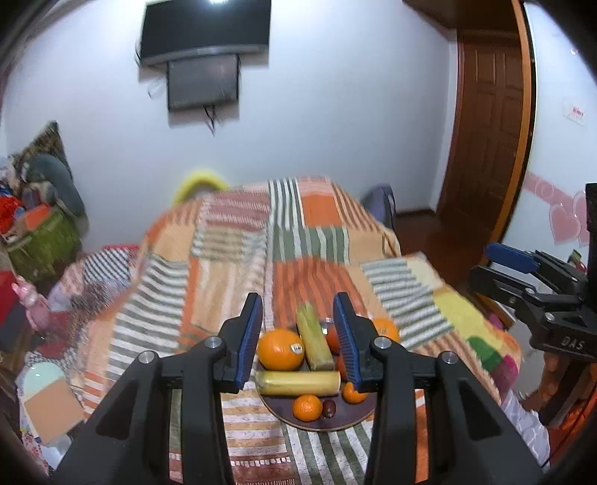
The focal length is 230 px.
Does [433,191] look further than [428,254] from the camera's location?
Yes

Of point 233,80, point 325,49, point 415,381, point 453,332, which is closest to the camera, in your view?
point 415,381

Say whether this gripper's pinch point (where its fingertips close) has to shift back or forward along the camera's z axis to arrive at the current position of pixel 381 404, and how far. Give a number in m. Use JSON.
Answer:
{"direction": "back", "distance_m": 0.080}

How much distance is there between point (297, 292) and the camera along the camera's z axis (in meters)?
0.438

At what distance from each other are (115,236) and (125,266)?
807 mm

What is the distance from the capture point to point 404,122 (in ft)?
4.902

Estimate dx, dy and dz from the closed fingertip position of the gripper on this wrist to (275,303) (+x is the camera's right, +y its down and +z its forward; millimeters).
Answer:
(-42, 81, 279)

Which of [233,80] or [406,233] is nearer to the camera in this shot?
[233,80]

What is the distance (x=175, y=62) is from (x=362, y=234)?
3.987ft

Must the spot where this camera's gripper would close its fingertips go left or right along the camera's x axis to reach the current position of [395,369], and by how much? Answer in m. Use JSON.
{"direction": "right", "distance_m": 0.031}

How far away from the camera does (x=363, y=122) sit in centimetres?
139.7

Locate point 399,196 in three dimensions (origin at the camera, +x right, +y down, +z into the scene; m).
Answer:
(0.902, -0.392, 1.892)

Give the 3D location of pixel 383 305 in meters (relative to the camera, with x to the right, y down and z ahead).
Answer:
(0.160, 0.124, 0.404)

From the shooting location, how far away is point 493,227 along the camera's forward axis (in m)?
1.409

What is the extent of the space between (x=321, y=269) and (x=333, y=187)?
393 mm

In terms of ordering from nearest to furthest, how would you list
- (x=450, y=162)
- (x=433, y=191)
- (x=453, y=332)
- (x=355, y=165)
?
1. (x=453, y=332)
2. (x=355, y=165)
3. (x=450, y=162)
4. (x=433, y=191)

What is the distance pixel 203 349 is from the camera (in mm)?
71

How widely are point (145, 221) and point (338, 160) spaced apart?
135.4 cm

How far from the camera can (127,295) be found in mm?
334

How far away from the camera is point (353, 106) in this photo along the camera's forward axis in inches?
51.75

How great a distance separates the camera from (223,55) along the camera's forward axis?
850 millimetres

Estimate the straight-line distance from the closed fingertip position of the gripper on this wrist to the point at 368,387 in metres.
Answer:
0.073

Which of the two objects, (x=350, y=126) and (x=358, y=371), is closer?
(x=358, y=371)

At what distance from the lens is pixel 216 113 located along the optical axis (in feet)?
3.535

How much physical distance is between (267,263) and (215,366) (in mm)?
429

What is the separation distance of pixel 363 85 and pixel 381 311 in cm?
147.5

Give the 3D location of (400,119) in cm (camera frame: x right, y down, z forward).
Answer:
(78.9, -93.4, 147.5)
